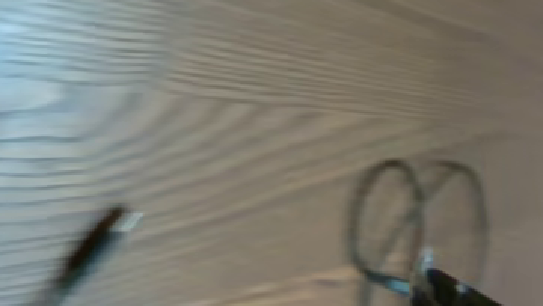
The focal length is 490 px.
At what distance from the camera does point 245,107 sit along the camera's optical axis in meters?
0.299

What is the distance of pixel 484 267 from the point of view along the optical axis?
0.632 meters

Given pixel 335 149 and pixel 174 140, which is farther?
pixel 335 149

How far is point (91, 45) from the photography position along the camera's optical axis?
217 millimetres

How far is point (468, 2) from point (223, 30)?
31.8 cm

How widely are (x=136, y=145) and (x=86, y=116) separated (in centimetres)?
3.2

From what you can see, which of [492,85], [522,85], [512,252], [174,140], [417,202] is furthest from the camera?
[512,252]

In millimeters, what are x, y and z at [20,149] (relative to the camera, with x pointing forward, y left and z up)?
(201, 110, 1)

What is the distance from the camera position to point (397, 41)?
16.32 inches

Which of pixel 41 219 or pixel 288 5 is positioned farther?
pixel 288 5

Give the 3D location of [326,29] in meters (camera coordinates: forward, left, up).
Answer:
(0.345, -0.037, 0.086)

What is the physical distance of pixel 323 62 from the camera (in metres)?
0.348

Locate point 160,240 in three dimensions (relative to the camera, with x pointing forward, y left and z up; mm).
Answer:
(267, 61, -48)

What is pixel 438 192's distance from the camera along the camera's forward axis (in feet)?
1.669

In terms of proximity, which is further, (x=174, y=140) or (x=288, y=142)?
(x=288, y=142)

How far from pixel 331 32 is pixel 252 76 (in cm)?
8.1

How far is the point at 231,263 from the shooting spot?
1.025 feet

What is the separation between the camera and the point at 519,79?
0.625 m

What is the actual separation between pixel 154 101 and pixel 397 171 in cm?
26.1

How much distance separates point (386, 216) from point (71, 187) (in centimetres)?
29.5

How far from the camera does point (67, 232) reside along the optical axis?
0.737 feet

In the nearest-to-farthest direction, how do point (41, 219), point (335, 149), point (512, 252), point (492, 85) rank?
point (41, 219) < point (335, 149) < point (492, 85) < point (512, 252)

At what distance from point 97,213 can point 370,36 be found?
24.9cm
